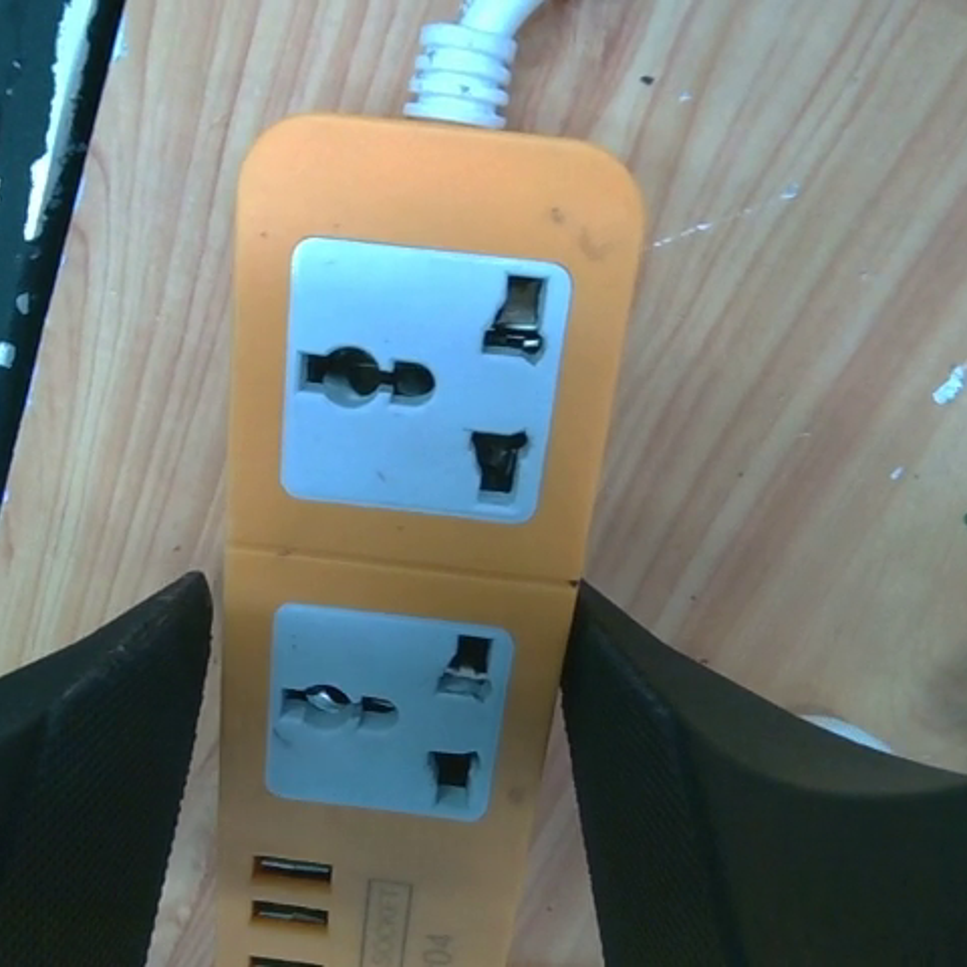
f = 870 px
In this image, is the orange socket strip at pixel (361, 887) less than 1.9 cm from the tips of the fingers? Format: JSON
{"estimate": false}
